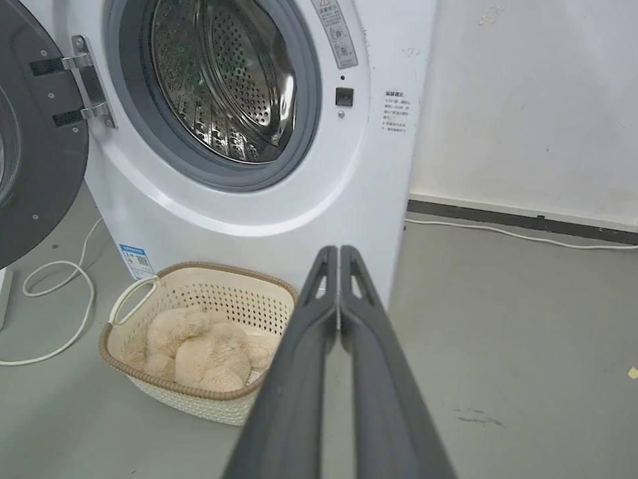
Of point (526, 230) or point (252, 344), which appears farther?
point (526, 230)

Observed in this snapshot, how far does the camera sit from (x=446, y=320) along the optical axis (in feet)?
2.42

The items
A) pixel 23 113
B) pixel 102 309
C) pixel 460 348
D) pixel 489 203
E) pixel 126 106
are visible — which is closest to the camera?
pixel 23 113

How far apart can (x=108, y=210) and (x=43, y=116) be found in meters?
0.23

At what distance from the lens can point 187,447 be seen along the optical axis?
53.9 cm

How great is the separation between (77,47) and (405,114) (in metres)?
0.51

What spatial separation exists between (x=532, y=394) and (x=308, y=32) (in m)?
0.71

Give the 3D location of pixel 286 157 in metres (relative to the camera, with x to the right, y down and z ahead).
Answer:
(-0.050, -0.125, 0.498)

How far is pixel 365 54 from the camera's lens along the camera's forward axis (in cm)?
37.7

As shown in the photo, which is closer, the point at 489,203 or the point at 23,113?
the point at 23,113

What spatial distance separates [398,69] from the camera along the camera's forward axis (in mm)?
362

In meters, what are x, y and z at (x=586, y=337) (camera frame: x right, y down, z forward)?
(0.583, 0.214, 0.680)

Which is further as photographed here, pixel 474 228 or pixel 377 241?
pixel 474 228

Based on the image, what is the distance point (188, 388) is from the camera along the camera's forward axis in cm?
45.8

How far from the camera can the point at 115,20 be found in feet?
1.50

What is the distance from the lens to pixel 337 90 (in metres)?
0.41

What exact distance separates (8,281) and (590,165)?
157.3 cm

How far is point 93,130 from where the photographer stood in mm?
565

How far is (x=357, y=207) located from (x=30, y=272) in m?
0.96

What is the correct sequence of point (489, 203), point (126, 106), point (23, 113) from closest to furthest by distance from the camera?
point (23, 113)
point (126, 106)
point (489, 203)

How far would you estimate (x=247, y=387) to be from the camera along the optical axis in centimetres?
45.8

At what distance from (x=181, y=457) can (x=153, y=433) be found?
70 millimetres

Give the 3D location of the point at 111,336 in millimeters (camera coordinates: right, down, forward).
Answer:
(-341, 159, 546)
